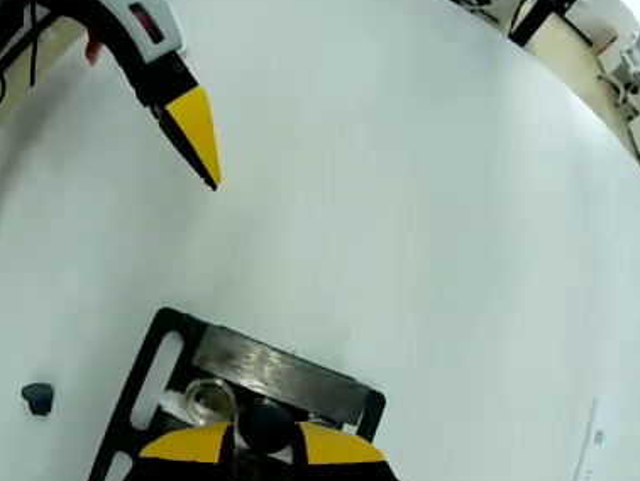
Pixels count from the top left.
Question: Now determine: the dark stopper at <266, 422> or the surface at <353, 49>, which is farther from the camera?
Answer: The surface at <353, 49>

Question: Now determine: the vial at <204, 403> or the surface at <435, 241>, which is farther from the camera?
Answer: The surface at <435, 241>

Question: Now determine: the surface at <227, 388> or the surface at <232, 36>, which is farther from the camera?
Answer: The surface at <232, 36>

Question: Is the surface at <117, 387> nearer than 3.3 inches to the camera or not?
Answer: Nope

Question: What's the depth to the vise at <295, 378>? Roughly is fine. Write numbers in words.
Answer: Six inches

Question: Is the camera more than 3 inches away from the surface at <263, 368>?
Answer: Yep

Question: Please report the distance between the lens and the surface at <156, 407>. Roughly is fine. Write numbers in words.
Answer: Six inches

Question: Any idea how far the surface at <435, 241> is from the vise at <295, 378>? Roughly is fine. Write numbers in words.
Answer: Six inches

